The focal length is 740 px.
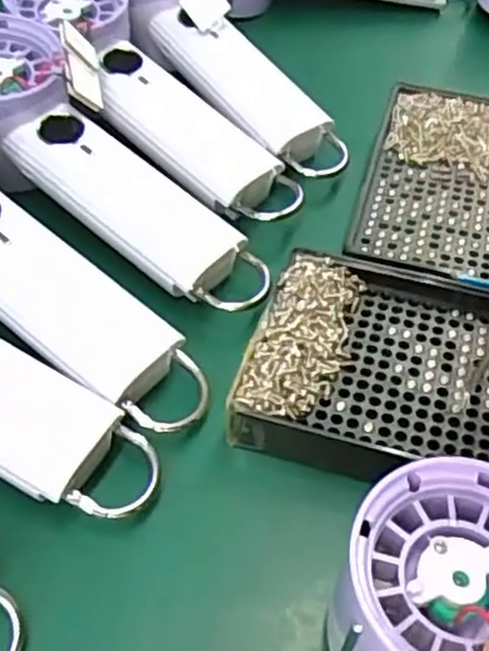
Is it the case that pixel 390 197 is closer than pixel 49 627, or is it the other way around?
pixel 49 627

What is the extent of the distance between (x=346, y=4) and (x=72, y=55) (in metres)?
0.233

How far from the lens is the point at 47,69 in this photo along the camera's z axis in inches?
13.91

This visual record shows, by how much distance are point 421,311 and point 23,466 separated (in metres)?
0.168

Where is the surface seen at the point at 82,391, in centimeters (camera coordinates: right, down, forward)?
(-5.9, 2.4, 27.4)

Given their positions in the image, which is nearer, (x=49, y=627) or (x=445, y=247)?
(x=49, y=627)

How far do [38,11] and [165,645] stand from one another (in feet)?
1.025

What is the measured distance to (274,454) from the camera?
0.282 metres

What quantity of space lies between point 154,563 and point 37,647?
0.045m

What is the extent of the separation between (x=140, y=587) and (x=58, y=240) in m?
0.143

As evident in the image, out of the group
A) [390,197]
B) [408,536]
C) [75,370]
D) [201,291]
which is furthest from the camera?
[390,197]

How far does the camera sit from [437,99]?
0.390 m

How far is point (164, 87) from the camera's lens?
37.6 centimetres

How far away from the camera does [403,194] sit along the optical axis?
1.176 ft

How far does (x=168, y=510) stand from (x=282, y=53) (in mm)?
329

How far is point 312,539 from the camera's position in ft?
0.863

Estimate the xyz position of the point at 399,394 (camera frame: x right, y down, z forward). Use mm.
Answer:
(59, 26, 283)

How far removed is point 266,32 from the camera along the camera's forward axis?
19.11 inches

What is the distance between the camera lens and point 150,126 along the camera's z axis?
361mm

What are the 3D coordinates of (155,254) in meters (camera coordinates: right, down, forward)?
(-0.038, -0.030, 0.317)

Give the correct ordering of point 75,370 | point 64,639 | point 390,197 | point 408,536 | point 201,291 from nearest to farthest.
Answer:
1. point 408,536
2. point 64,639
3. point 75,370
4. point 201,291
5. point 390,197

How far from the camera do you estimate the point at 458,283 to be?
30.9cm

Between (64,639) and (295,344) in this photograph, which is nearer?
(64,639)
